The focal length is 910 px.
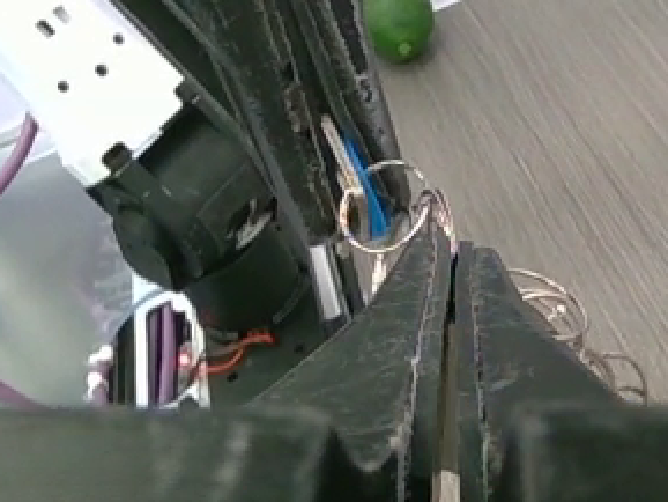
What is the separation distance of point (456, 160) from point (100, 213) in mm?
267

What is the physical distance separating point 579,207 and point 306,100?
1.242 ft

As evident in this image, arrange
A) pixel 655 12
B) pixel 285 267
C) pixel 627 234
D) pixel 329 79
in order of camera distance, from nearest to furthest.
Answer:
1. pixel 329 79
2. pixel 627 234
3. pixel 285 267
4. pixel 655 12

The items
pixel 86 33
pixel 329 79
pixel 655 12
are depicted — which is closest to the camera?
pixel 329 79

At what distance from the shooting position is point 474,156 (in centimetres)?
57.3

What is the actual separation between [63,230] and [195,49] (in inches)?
20.54

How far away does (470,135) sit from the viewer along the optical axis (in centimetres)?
58.6

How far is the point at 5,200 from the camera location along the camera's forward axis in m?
0.737

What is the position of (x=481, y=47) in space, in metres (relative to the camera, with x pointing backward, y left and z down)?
(-0.643, -0.107, -0.148)

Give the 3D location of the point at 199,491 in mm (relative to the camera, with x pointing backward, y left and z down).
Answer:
(-38, 5, 9)

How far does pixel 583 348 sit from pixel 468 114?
0.210 m

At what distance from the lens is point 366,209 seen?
0.171 m

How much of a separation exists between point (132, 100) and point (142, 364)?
19.1cm

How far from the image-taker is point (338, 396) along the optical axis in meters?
0.086

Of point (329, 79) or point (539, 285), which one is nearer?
point (329, 79)

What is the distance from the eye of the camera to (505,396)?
8.4 cm

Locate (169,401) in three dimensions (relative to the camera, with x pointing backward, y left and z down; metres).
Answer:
(-0.538, 0.090, 0.083)

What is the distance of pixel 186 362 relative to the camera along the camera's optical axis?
0.553m

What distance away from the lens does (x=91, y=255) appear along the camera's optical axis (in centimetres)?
65.2

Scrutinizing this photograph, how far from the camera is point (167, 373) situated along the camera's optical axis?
1.813ft

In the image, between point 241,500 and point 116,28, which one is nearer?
point 241,500

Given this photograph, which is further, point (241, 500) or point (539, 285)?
point (539, 285)
